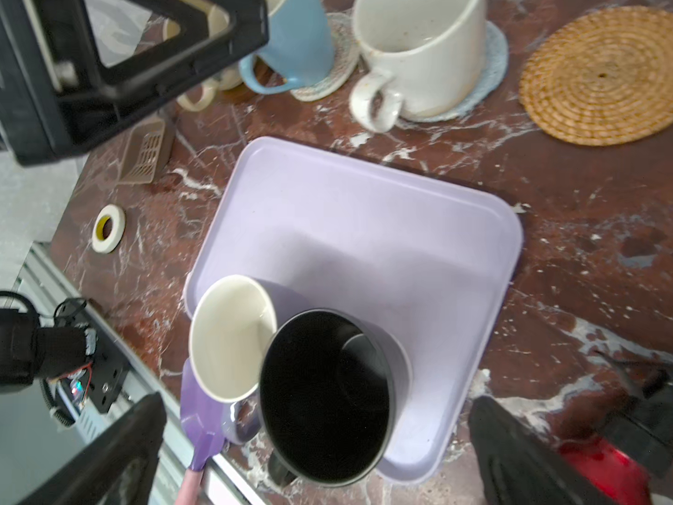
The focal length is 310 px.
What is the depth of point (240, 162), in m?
0.391
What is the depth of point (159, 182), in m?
0.483
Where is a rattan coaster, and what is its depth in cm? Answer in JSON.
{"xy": [615, 76], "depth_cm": 23.3}
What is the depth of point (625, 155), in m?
0.224
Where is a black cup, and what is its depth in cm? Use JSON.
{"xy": [331, 389], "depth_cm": 26.0}
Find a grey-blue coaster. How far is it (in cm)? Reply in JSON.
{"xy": [495, 44], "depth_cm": 28.2}
